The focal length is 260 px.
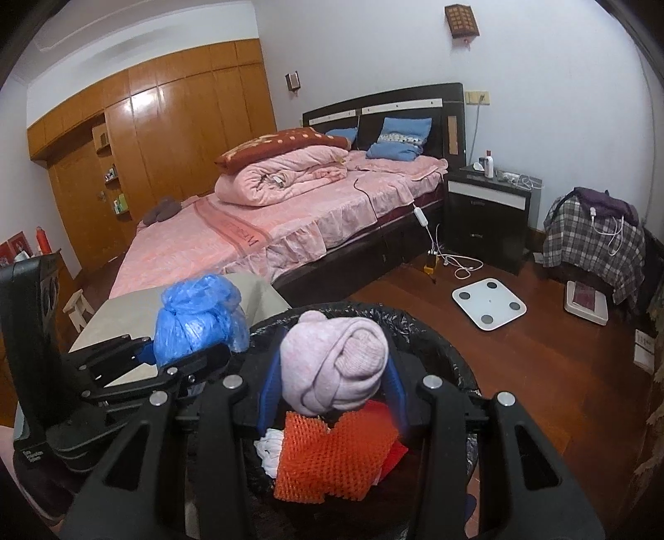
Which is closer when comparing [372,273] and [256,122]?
[372,273]

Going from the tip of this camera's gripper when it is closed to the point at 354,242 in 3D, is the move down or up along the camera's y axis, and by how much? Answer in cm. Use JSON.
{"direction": "up", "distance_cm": 17.3}

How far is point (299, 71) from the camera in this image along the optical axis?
2.238 meters

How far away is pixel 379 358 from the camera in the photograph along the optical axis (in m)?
0.096

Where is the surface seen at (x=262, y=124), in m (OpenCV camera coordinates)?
(-1.001, -2.088, 3.050)

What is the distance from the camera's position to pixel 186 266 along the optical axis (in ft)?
2.647

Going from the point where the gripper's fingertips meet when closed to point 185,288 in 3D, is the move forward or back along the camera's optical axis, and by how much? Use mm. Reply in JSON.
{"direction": "forward", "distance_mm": 40}

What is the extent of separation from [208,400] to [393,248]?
129.4 centimetres

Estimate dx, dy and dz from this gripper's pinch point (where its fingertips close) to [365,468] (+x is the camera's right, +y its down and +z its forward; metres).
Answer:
(0.037, 0.195, 0.105)

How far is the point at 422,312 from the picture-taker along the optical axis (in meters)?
1.049

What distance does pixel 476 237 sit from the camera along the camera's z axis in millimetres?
1231

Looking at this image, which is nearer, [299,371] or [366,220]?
[299,371]

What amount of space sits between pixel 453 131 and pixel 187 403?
1.756m

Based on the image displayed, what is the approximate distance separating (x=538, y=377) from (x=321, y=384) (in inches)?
37.53

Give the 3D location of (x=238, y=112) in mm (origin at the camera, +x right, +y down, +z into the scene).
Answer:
(-1286, -2176, 2783)

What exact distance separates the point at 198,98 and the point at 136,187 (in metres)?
1.389

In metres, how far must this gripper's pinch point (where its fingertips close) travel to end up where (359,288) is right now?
1.140

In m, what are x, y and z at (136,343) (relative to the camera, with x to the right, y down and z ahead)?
(-0.151, 0.054, 0.146)

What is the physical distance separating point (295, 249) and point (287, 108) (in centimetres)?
271.7

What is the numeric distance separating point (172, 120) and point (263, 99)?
4.297ft

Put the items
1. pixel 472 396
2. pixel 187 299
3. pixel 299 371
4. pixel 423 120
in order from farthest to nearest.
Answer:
pixel 423 120 → pixel 187 299 → pixel 299 371 → pixel 472 396

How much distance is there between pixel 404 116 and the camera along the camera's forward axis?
1.540m

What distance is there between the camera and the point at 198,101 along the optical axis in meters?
2.391

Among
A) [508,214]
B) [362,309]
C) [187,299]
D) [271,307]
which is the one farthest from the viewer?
[508,214]

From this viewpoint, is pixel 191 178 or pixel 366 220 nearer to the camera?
pixel 366 220

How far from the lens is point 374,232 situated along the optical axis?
3.951ft

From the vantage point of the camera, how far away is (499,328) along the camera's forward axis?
2.804ft
